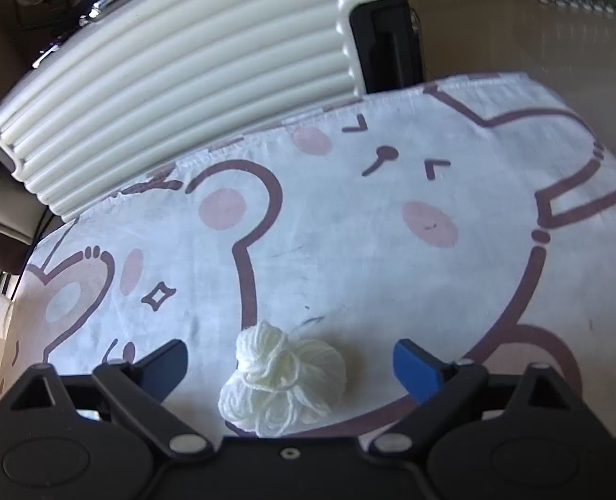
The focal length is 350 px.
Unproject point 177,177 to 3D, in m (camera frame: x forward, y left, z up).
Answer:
(0.335, 0.132, 0.074)

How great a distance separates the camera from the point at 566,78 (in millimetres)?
510

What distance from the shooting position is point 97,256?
32.5 centimetres

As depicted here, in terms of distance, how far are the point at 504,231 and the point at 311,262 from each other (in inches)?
5.42

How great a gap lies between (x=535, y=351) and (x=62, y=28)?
70.0 centimetres

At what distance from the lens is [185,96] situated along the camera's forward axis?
29.6cm

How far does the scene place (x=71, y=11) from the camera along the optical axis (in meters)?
0.35

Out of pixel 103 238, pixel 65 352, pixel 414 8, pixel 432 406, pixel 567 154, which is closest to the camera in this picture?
pixel 432 406

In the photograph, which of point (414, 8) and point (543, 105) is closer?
point (543, 105)

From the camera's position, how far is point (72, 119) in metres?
0.28

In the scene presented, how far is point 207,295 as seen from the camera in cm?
25.6

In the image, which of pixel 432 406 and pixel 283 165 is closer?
pixel 432 406

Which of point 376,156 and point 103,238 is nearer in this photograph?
point 376,156

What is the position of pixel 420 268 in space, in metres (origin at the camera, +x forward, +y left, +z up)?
(0.217, -0.073, -0.012)

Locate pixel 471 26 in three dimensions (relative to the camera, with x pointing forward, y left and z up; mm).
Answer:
(696, -430, 579)

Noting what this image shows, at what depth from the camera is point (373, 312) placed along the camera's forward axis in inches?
8.32

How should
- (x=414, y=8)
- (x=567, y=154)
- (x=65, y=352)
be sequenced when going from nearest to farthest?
(x=567, y=154)
(x=65, y=352)
(x=414, y=8)

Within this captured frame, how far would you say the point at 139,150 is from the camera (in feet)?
1.09

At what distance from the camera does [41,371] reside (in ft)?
0.22

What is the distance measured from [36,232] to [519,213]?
1.919 feet

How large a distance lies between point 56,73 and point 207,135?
176 mm

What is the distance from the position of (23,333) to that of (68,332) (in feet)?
0.38

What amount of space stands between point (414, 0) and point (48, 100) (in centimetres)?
106.1
